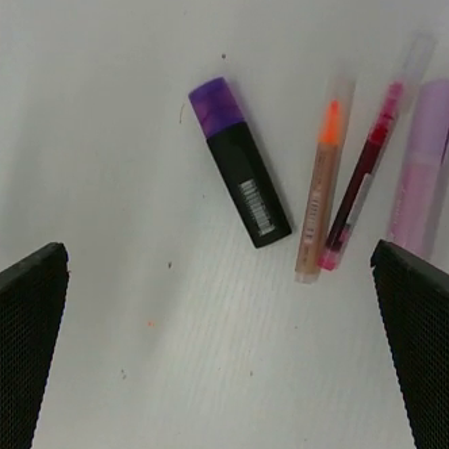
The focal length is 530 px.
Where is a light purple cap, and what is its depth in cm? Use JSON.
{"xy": [211, 100], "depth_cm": 32.2}
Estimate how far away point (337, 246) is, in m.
0.296
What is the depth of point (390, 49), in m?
0.303
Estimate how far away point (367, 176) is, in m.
0.294
